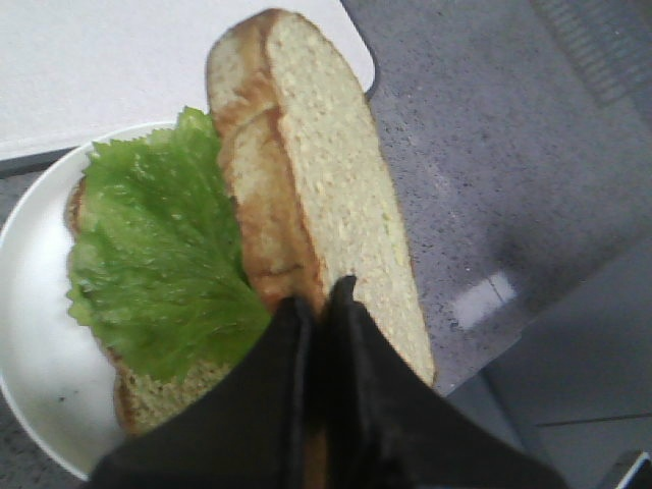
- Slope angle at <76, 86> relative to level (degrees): 2
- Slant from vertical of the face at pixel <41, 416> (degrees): 36
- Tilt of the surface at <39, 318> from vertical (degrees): 72
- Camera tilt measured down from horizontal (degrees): 55
